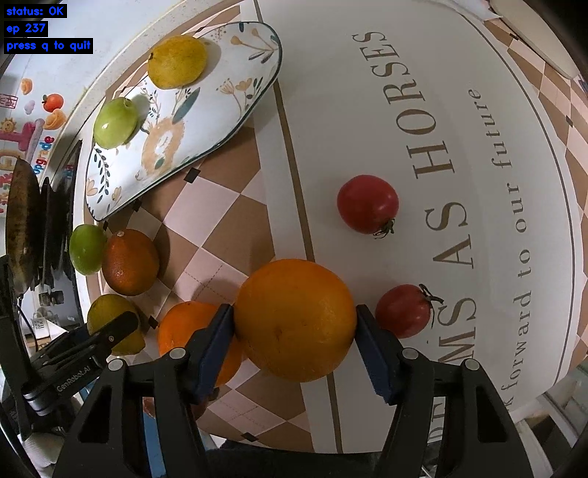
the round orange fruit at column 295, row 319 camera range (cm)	9
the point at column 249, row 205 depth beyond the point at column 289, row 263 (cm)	5
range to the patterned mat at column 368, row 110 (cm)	12
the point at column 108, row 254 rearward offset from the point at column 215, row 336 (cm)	5
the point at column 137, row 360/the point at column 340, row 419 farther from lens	point at column 137, row 360
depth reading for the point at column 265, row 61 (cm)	13
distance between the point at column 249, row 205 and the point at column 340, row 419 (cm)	17
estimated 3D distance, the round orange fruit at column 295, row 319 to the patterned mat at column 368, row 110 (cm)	13
